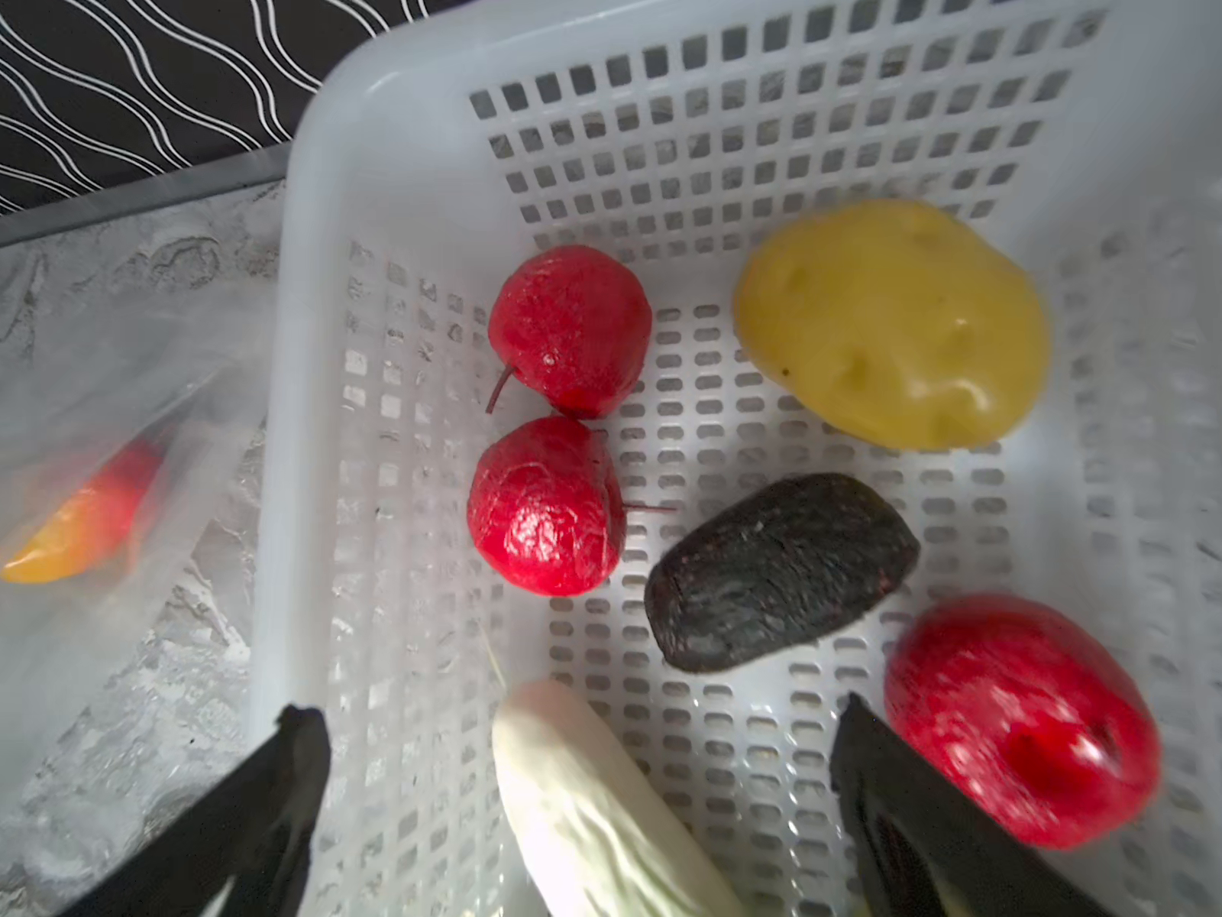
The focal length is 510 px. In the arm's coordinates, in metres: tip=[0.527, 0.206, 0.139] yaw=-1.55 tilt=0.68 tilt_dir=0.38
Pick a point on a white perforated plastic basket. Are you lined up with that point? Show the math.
White perforated plastic basket: pixel (319, 238)
Spot straight below the gripper: (644, 642)
Error right in the picture ≈ -0.081 m
Error up in the picture ≈ 0.114 m
Picture right, in the arm's axes = (cos(yaw), sin(yaw)) = (cos(-1.55), sin(-1.55)) = (0.021, -1.000)
Picture up, in the arm's axes = (-sin(yaw), cos(yaw)) = (1.000, 0.021)
Move = error right × picture right + error up × picture up = -0.081 × (0.021, -1.000) + 0.114 × (1.000, 0.021) = (0.112, 0.083) m
New position = tip + move = (0.527, 0.206) + (0.112, 0.083) = (0.639, 0.289) m
Length of the move = √(0.112² + 0.083²) = 0.139 m
Lined up (within 0.02 m)? 0.139 ≥ 0.02, so no
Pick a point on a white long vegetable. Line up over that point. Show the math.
White long vegetable: pixel (590, 793)
Spot straight below the gripper: (644, 642)
Error right in the picture ≈ -0.017 m
Error up in the picture ≈ -0.043 m
Picture right, in the arm's axes = (cos(yaw), sin(yaw)) = (cos(-1.55), sin(-1.55)) = (0.021, -1.000)
Picture up, in the arm's axes = (-sin(yaw), cos(yaw)) = (1.000, 0.021)
Move = error right × picture right + error up × picture up = -0.017 × (0.021, -1.000) + (-0.043) × (1.000, 0.021) = (-0.043, 0.016) m
New position = tip + move = (0.527, 0.206) + (-0.043, 0.016) = (0.484, 0.222) m
Length of the move = √((-0.043)² + 0.016²) = 0.046 m
Lined up before moving (within 0.02 m)? 0.046 ≥ 0.02, so no
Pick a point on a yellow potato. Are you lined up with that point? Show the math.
Yellow potato: pixel (892, 322)
Spot straight below the gripper: (644, 642)
Error right in the picture ≈ 0.078 m
Error up in the picture ≈ 0.089 m
Picture right, in the arm's axes = (cos(yaw), sin(yaw)) = (cos(-1.55), sin(-1.55)) = (0.021, -1.000)
Picture up, in the arm's axes = (-sin(yaw), cos(yaw)) = (1.000, 0.021)
Move = error right × picture right + error up × picture up = 0.078 × (0.021, -1.000) + 0.089 × (1.000, 0.021) = (0.091, -0.076) m
New position = tip + move = (0.527, 0.206) + (0.091, -0.076) = (0.618, 0.130) m
Length of the move = √(0.091² + (-0.076)²) = 0.119 m
Lined up (within 0.02 m)? 0.119 ≥ 0.02, so no
